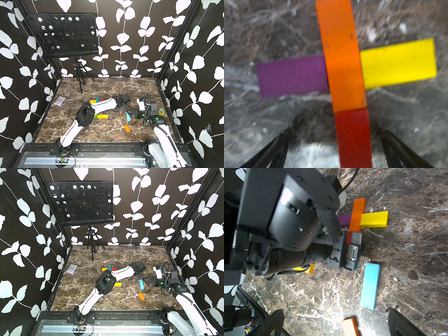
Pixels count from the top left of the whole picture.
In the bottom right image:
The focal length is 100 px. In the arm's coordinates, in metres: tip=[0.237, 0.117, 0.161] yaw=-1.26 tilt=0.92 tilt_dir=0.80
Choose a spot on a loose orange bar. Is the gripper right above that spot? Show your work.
Loose orange bar: pixel (350, 331)
Going straight down, the gripper lands at: (370, 302)
Gap right in the image: about -0.049 m
Gap up in the image: about -0.057 m
Image right, in the arm's axes = (cos(yaw), sin(yaw)) = (cos(-1.26), sin(-1.26)) = (0.306, -0.952)
Image up, in the arm's axes = (-sin(yaw), cos(yaw)) = (0.952, 0.306)
Move = gap right * image right + gap up * image up = -0.049 * (0.306, -0.952) + (-0.057) * (0.952, 0.306) = (-0.069, 0.029) m
Target = tip + move = (0.237, 0.117) + (-0.069, 0.029) = (0.168, 0.146) m
Length of the move = sqrt((-0.069)^2 + 0.029^2) = 0.075 m
Lined up (within 0.02 m)? 0.075 >= 0.02, so no
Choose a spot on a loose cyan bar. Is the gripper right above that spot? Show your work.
Loose cyan bar: pixel (370, 285)
Going straight down, the gripper lands at: (370, 302)
Gap right in the image: about 0.003 m
Gap up in the image: about 0.031 m
Image right, in the arm's axes = (cos(yaw), sin(yaw)) = (cos(-1.26), sin(-1.26)) = (0.306, -0.952)
Image up, in the arm's axes = (-sin(yaw), cos(yaw)) = (0.952, 0.306)
Move = gap right * image right + gap up * image up = 0.003 * (0.306, -0.952) + 0.031 * (0.952, 0.306) = (0.030, 0.007) m
Target = tip + move = (0.237, 0.117) + (0.030, 0.007) = (0.267, 0.124) m
Length of the move = sqrt(0.030^2 + 0.007^2) = 0.031 m
Lined up (within 0.02 m)? 0.031 >= 0.02, so no
